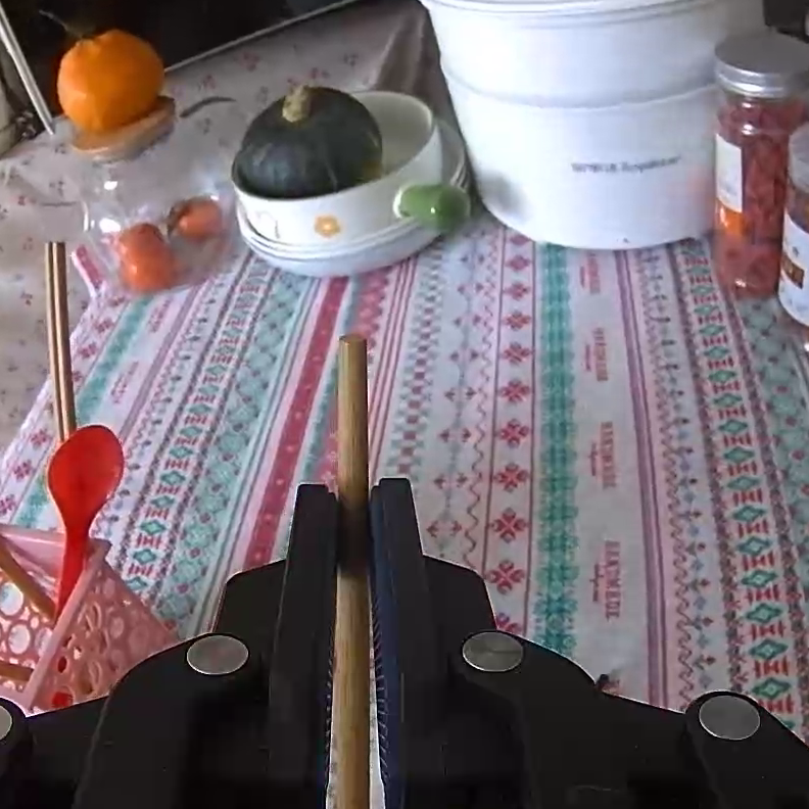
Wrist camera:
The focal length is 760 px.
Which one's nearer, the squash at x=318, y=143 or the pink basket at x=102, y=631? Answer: The pink basket
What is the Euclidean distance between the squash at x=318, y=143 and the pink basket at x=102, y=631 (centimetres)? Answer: 34.3 cm
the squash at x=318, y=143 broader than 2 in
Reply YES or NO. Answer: YES
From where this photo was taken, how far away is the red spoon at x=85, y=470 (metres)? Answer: 0.245 m
